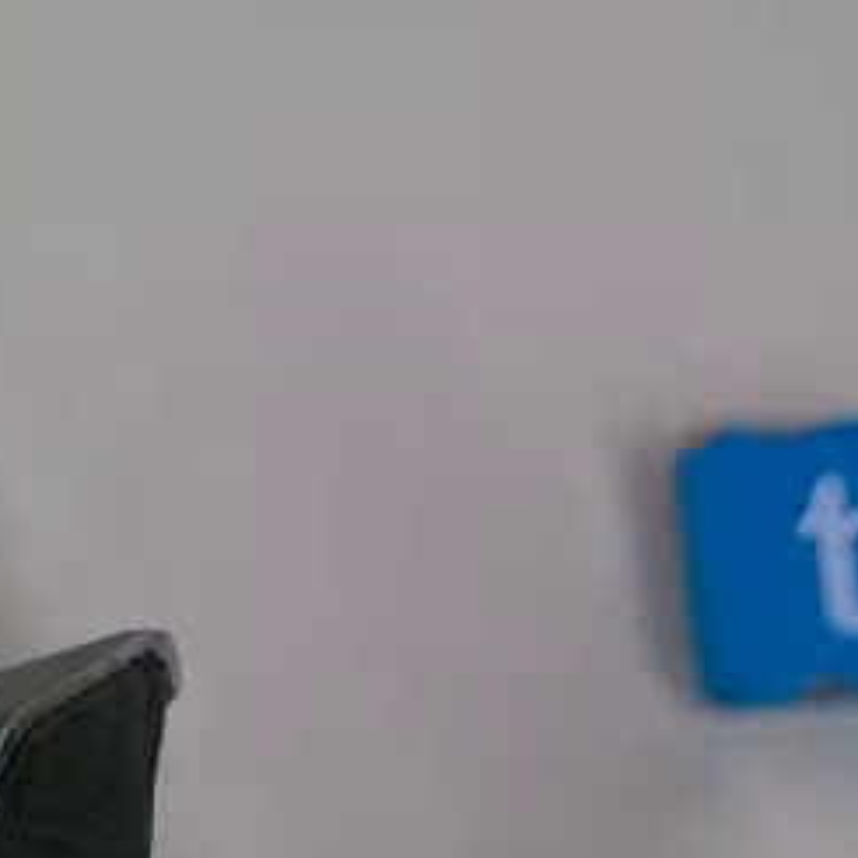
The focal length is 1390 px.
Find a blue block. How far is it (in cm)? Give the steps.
Location: (835, 530)
Endpoints: (823, 425), (845, 690)
Size in pixels = √((845 - 823)² + (690 - 425)²) = 266 px
True size ≈ 2.8 cm
Distance from the camera = focal length · true size / size in pixels = 1390 · 2.8 / 266 = 14.6 cm
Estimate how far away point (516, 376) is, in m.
0.157
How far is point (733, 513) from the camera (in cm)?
14.6
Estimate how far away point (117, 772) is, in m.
0.088
